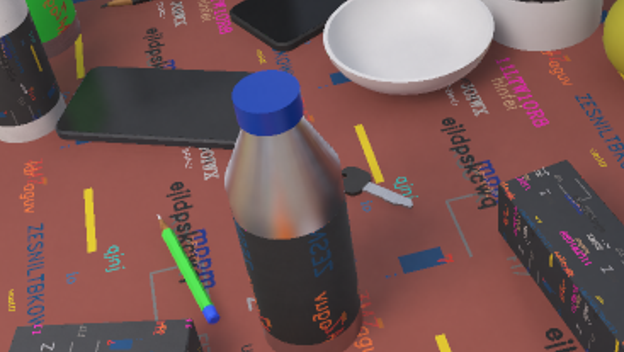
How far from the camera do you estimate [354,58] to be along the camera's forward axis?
2.284 ft

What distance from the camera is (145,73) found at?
713 mm

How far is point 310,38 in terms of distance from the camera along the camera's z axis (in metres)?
0.729

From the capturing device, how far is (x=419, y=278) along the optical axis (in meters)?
0.553

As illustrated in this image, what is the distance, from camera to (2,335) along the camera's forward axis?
0.562 meters
